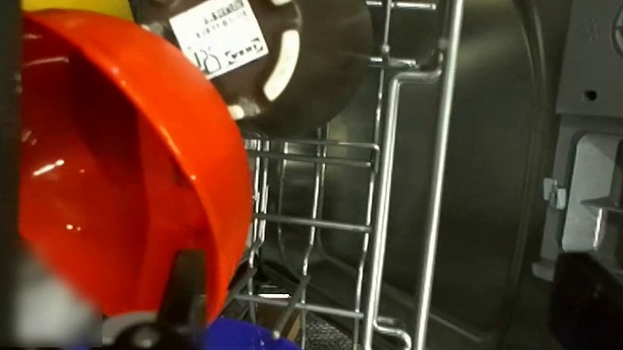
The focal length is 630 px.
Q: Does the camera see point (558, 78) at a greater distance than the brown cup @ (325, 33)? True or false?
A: true
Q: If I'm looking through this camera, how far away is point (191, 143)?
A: approx. 19.1cm
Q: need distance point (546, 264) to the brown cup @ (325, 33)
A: approx. 25.2cm
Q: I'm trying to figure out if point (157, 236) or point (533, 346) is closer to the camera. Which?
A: point (157, 236)
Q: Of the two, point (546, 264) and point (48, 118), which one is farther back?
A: point (546, 264)
